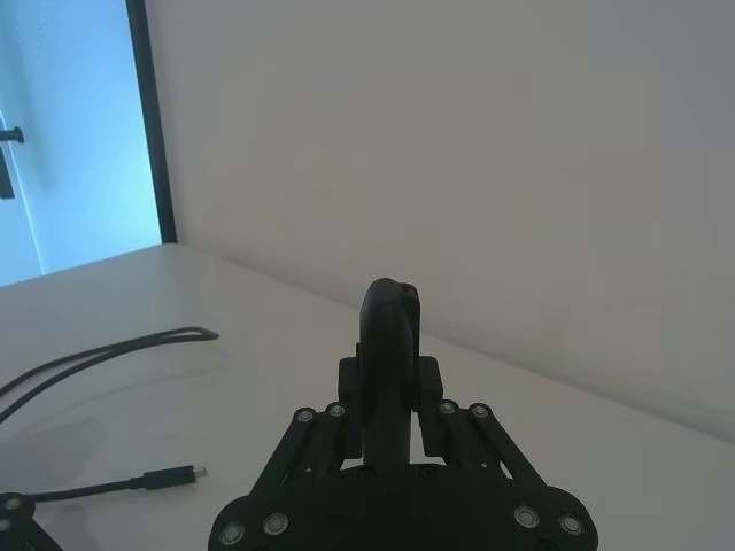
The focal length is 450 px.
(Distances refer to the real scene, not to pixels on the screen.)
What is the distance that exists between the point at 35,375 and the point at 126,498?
0.15 metres

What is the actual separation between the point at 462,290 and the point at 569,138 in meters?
0.15

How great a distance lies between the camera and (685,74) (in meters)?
0.26

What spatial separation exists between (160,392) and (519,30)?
1.129ft

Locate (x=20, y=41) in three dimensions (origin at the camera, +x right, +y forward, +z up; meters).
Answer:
(-0.580, 0.755, 0.394)

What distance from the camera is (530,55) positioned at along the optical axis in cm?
30.4

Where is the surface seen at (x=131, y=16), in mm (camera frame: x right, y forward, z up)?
(-289, 555, 322)

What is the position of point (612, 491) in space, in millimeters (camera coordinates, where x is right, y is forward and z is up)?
(122, 221, -107)

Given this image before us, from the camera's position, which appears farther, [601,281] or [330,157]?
[330,157]

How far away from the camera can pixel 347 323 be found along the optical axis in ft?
1.25

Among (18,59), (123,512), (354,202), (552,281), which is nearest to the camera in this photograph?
(123,512)

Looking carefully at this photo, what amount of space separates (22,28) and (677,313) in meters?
0.98

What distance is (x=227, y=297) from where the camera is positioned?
42.4cm

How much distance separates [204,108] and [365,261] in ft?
0.91

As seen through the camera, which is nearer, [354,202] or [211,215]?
[354,202]

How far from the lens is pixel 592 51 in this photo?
0.28m

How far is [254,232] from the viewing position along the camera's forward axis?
21.51 inches

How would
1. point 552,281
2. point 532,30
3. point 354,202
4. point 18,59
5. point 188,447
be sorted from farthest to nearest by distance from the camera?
1. point 18,59
2. point 354,202
3. point 552,281
4. point 532,30
5. point 188,447

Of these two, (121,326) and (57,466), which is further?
(121,326)

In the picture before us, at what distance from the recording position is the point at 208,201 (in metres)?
0.59

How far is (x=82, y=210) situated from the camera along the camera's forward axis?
0.82 m

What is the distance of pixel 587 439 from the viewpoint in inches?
9.86

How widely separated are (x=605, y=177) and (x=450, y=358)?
16.2 cm
